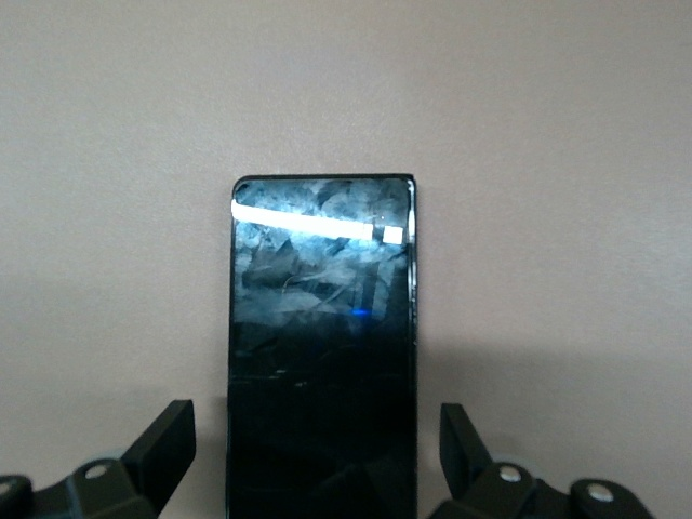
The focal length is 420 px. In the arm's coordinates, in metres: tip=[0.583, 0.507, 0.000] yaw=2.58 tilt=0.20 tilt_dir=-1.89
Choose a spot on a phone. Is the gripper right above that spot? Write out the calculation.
Phone: pixel (322, 341)
Spot straight below the gripper: (321, 413)
Gap right in the image: about 0.002 m
Gap up in the image: about 0.029 m
Image right, in the arm's axes = (cos(yaw), sin(yaw)) = (cos(2.58), sin(2.58)) = (-0.846, 0.533)
Image up, in the arm's axes = (-sin(yaw), cos(yaw)) = (-0.533, -0.846)
Move = gap right * image right + gap up * image up = 0.002 * (-0.846, 0.533) + 0.029 * (-0.533, -0.846) = (-0.017, -0.023) m
Goal = tip + move = (0.583, 0.507) + (-0.017, -0.023) = (0.566, 0.484) m
Length of the move = sqrt((-0.017)^2 + (-0.023)^2) = 0.029 m
Lined up (within 0.02 m)? 0.029 >= 0.02, so no
